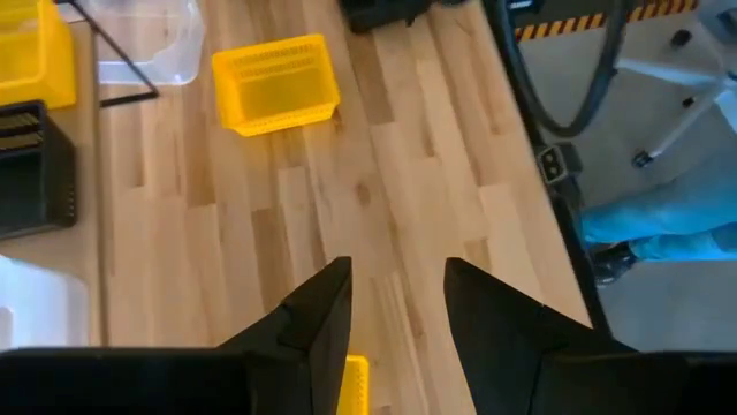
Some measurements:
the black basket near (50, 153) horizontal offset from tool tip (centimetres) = left by 28.6
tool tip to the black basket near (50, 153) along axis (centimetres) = 21.5
